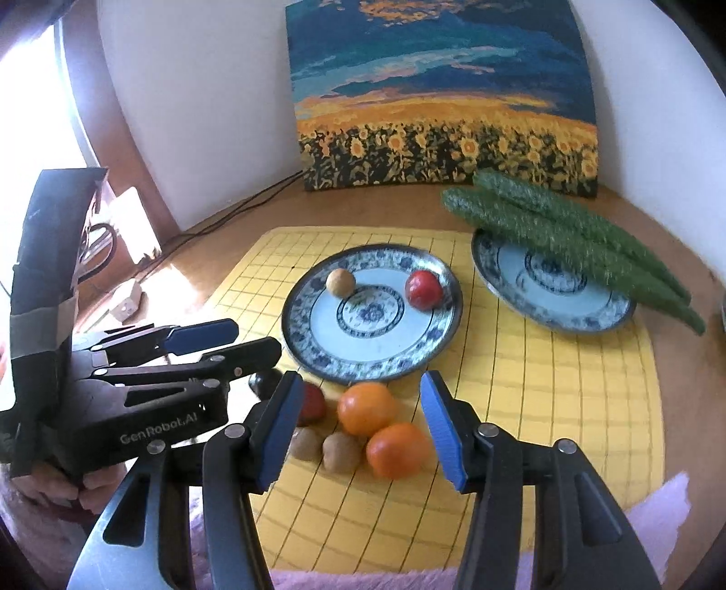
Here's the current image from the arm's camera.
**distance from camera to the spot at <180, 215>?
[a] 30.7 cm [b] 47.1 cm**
[b]

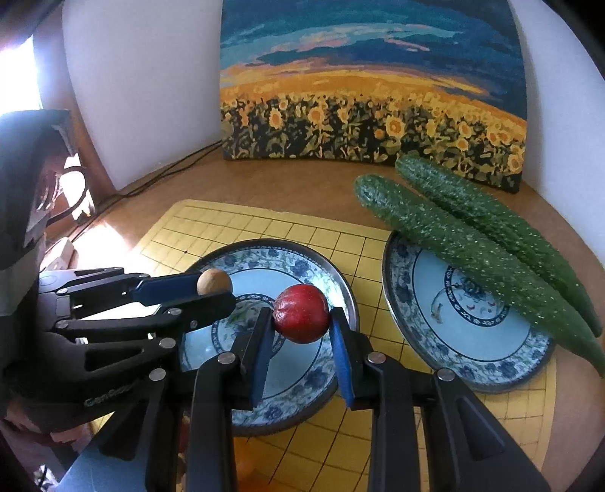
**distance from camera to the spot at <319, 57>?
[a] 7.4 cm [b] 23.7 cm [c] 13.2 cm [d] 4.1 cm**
[b]

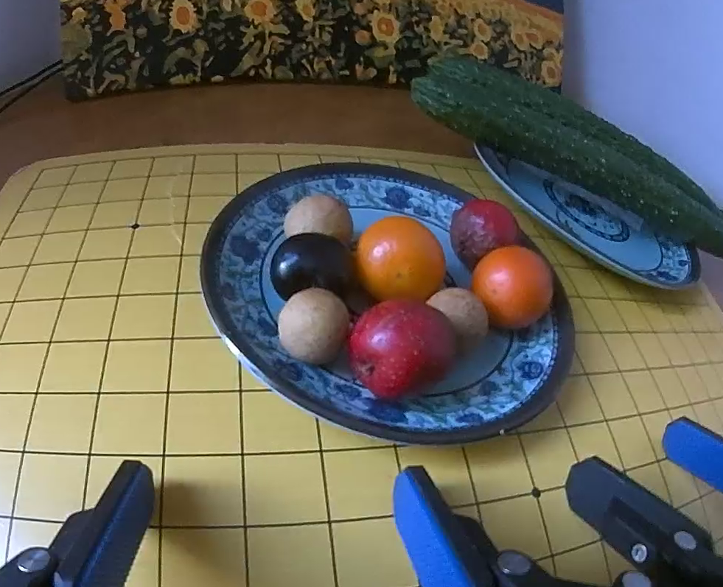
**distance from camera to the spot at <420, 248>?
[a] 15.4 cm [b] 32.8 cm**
[a]

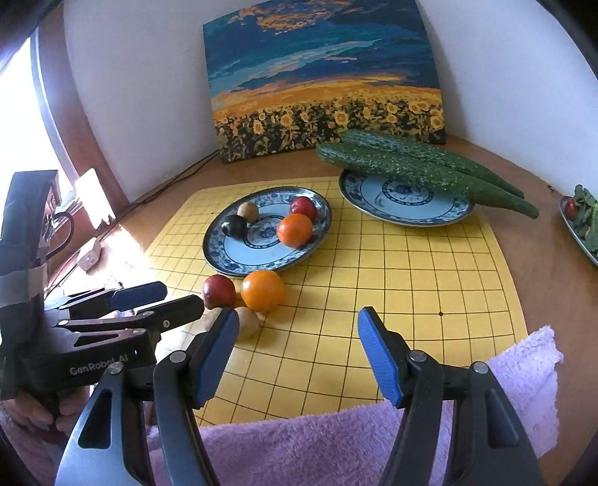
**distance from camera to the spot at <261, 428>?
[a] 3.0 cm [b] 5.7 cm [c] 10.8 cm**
[c]

